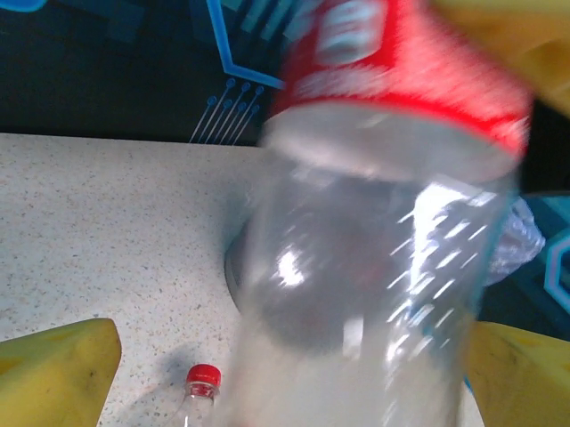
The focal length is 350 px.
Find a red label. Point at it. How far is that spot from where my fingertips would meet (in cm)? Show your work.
Where the fingertips would meet: pixel (289, 340), depth ≈ 9.3 cm
Red label: pixel (385, 53), depth ≈ 6.5 cm
Ahead = object depth − fingertip depth = 6.5 − 9.3 = -2.8 cm
Right of the fingertips ≈ 1.8 cm
Down from the fingertips ≈ -6.4 cm
Total distance = √(ahead² + right² + down²) = √((-2.8)² + 1.8² + (-6.4)²) = 7.2 cm
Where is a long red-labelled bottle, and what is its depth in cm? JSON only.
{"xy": [394, 138], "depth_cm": 6.4}
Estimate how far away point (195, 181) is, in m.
0.552
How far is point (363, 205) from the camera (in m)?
0.069
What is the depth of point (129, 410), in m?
0.288
